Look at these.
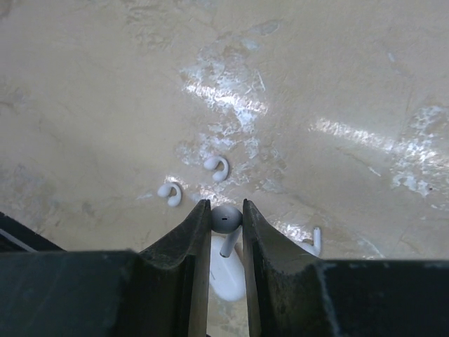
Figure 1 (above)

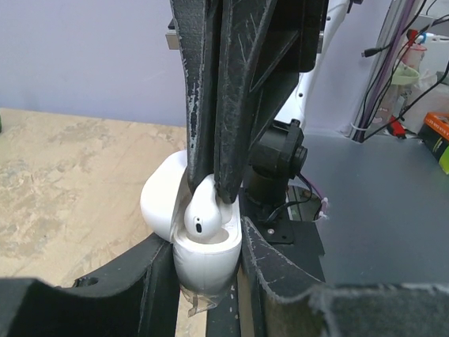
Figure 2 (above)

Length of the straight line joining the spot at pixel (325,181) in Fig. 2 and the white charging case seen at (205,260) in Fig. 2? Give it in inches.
20.7

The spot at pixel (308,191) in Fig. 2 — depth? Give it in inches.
21.6

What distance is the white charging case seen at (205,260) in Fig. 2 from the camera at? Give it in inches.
3.9

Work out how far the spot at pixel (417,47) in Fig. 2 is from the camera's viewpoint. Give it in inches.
30.6

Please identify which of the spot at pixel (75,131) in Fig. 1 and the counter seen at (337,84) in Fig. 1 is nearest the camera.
counter seen at (337,84) in Fig. 1

